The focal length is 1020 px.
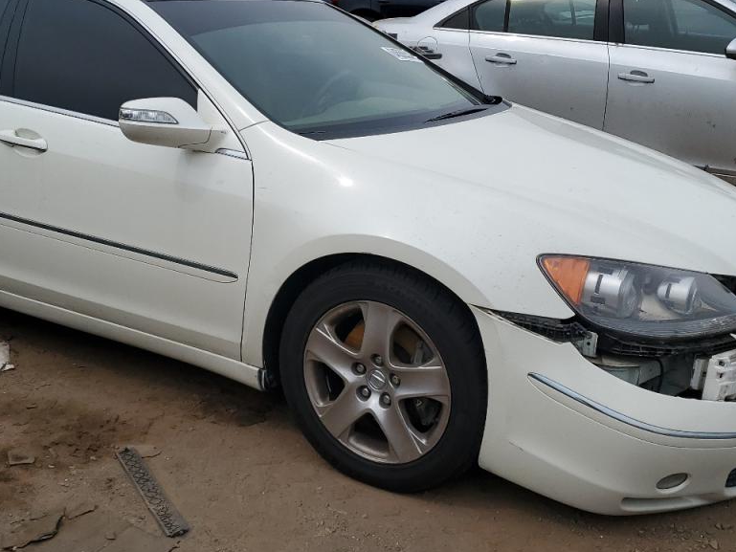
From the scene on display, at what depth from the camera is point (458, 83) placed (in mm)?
4383

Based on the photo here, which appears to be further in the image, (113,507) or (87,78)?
(87,78)

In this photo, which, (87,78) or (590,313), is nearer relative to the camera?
(590,313)

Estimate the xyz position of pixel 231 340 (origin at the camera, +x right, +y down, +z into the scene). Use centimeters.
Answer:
(-46, 21, 340)

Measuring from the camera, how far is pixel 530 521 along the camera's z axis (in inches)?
123

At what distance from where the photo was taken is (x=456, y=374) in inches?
116

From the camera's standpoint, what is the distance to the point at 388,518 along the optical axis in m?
3.09

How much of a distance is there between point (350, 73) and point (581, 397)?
1696 mm

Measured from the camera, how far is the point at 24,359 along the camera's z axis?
4.17 m

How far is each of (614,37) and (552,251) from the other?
4449mm

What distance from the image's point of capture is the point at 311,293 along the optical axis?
318 cm

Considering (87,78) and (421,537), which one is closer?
(421,537)

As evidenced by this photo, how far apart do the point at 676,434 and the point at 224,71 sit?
1.88 meters

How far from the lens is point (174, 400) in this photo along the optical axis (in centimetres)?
385

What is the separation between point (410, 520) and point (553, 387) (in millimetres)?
619

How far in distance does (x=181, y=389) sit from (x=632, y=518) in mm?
1729

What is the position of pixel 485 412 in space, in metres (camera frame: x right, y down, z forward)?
(0.34, 0.39, 2.97)

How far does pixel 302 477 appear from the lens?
3.31 meters

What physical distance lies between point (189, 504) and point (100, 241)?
1011mm

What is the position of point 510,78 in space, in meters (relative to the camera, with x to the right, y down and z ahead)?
(1.00, -1.39, 7.19)

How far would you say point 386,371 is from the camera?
122 inches
